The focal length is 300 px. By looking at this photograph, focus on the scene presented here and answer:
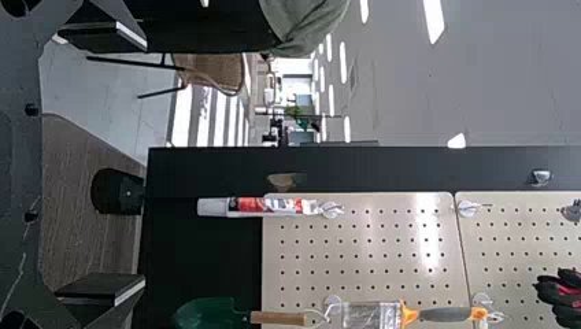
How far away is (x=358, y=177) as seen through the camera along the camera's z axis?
2.081ft

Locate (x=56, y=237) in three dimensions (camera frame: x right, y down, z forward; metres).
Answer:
(-0.335, 0.107, 0.420)

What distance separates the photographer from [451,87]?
9.411 ft

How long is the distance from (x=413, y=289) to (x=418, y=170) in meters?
0.243

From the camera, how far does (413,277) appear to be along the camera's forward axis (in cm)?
57.4

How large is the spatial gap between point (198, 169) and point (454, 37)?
10.378ft

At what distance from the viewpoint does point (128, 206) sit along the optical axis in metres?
0.564

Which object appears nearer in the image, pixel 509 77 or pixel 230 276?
pixel 230 276

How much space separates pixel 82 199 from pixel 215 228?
0.236 metres

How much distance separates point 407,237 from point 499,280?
18.9 cm

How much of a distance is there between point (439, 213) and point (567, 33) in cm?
224.6

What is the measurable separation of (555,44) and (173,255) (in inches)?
105.07

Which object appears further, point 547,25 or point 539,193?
point 547,25

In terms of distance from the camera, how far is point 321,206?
59.7 cm

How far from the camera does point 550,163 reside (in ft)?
2.111

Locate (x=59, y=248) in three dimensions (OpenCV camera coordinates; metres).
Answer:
(-0.334, 0.124, 0.425)

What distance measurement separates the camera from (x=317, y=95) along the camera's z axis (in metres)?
6.935

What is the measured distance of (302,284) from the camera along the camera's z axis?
57.0 cm

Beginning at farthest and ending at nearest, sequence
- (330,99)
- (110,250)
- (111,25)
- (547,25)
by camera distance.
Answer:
1. (330,99)
2. (547,25)
3. (110,250)
4. (111,25)

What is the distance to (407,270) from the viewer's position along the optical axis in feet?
1.895

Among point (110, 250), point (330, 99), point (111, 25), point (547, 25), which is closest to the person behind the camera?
point (111, 25)

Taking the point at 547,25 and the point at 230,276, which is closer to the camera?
the point at 230,276

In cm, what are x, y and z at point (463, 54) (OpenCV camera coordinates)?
(161.8, -102.4, 275.1)
